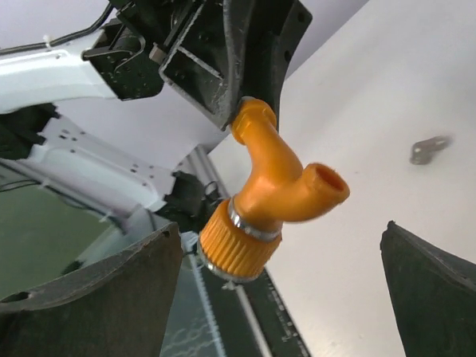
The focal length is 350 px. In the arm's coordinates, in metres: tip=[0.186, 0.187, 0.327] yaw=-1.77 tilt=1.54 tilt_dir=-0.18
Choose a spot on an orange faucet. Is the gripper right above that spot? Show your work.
Orange faucet: pixel (291, 193)
Going straight down, the gripper lands at: (282, 230)
Gap right in the image ≈ 0.012 m
Gap up in the image ≈ 0.008 m
Image right, in the arm's axes = (cos(yaw), sin(yaw)) = (cos(-1.77), sin(-1.77)) = (-0.198, -0.980)
Image up, in the arm's axes = (-sin(yaw), cos(yaw)) = (0.980, -0.198)
Move = gap right × image right + gap up × image up = 0.012 × (-0.198, -0.980) + 0.008 × (0.980, -0.198) = (0.005, -0.013) m
Goal = tip + move = (0.186, 0.187) + (0.005, -0.013) = (0.191, 0.174) m
Length of the move = √(0.005² + (-0.013)²) = 0.014 m
Lined up (within 0.02 m)? 0.014 < 0.02, so yes
